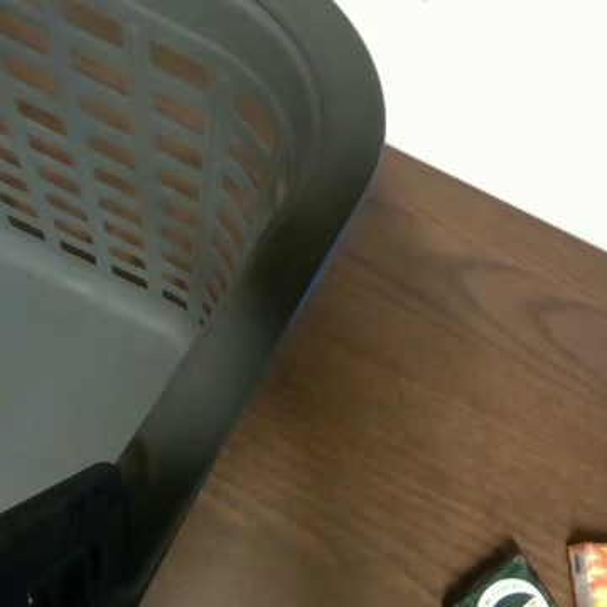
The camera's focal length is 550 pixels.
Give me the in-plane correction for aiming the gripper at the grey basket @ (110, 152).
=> Left by 13.1 centimeters, up by 2.2 centimeters.
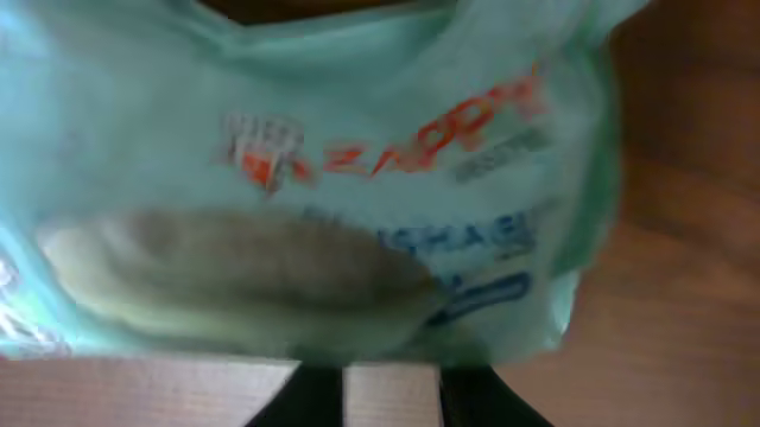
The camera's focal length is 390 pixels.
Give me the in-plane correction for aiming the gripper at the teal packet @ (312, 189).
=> Left by 1.2 centimeters, up by 4.4 centimeters.
